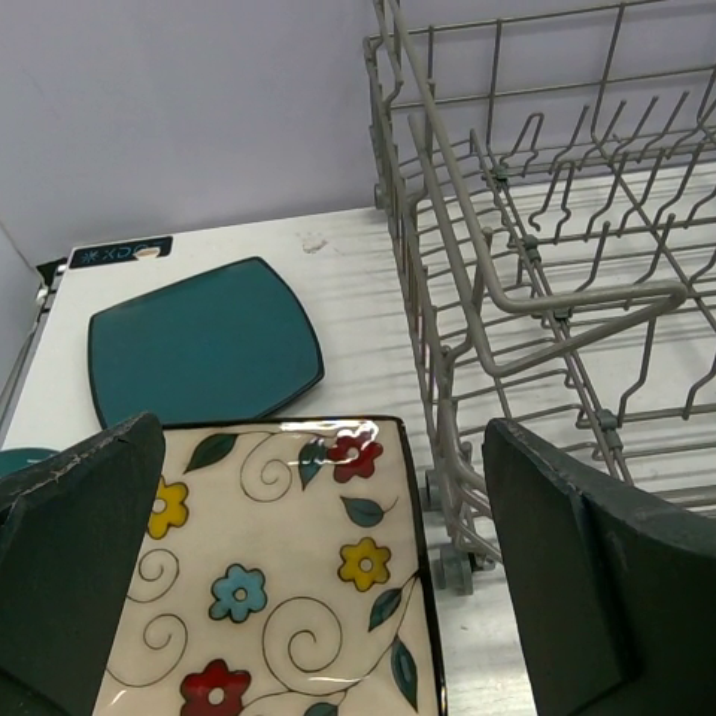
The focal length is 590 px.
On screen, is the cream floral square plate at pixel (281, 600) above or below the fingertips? Below
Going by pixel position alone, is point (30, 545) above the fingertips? No
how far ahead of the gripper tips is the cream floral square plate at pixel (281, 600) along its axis Approx. 3.1 centimeters
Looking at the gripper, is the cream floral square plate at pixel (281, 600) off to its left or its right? Left
